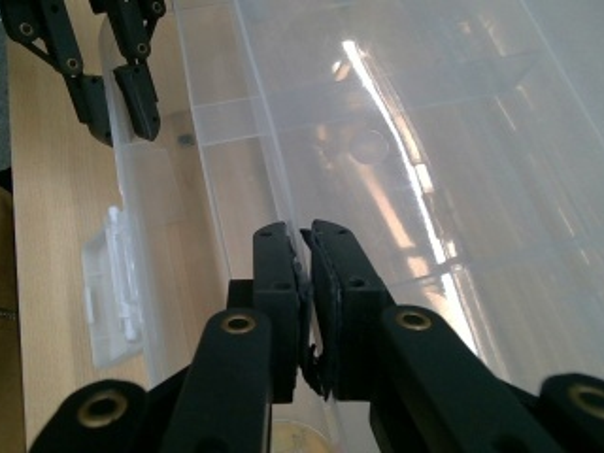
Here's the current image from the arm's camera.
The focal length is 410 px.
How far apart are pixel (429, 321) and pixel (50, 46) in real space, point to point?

0.202 m.

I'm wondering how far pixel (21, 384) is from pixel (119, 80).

0.204 m.

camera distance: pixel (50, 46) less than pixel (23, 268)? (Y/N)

Y.

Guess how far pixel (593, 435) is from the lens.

0.054 m.

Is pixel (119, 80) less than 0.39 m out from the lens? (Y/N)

Y.

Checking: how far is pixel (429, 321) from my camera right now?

0.074 m.

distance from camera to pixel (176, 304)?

0.262 m.

